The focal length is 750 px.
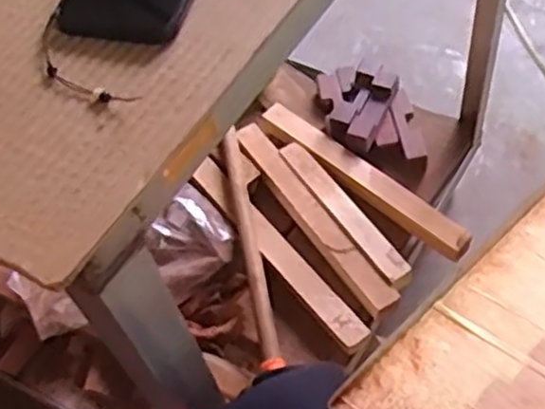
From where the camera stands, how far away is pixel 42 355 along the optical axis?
107.5 centimetres

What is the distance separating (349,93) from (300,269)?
1.074ft

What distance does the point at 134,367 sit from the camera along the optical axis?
0.53 metres

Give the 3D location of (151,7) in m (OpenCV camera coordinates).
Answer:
(-0.071, -0.117, 0.459)

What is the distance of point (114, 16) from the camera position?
46.2 cm

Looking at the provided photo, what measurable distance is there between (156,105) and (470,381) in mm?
299

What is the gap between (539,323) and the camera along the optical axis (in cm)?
55.3

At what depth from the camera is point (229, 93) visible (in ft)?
1.44

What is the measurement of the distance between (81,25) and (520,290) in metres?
0.37

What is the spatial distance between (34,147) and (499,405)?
355 millimetres

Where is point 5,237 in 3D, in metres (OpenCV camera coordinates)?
(-0.133, 0.017, 0.385)

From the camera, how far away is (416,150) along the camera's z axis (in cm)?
114.9

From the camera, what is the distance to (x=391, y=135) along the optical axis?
1.14 meters

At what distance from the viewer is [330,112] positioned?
1169 mm

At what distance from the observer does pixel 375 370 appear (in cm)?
54.7

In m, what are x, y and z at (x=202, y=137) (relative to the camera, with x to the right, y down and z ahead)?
(-0.038, -0.037, 0.425)

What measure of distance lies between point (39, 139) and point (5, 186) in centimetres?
3.4

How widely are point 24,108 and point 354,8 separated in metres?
1.20
